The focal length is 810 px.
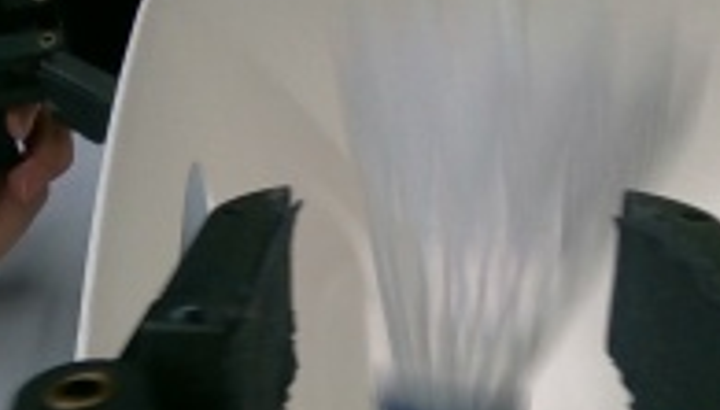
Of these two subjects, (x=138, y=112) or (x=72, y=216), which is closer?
(x=138, y=112)

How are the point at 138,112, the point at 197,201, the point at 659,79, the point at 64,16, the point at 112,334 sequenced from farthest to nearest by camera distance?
1. the point at 659,79
2. the point at 64,16
3. the point at 197,201
4. the point at 138,112
5. the point at 112,334

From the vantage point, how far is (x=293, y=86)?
0.814 ft

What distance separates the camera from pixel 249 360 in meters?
0.075

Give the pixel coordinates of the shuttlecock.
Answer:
(478, 304)

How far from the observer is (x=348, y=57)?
24.6 cm

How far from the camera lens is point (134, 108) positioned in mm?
177

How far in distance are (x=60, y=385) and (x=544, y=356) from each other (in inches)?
9.16

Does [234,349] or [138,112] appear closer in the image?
[234,349]

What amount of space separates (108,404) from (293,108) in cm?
19.5

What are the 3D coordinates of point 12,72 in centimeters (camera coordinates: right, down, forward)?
(-9.9, -3.8, 22.9)

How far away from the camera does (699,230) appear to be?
88 millimetres

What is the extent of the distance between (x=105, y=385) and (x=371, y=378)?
0.226 metres

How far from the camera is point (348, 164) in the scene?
0.280 metres

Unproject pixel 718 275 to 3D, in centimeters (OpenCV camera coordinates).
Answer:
(3.5, 0.7, 7.8)

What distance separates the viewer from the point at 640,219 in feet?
0.306

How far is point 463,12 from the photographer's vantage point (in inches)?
9.46

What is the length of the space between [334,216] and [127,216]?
13.4 centimetres
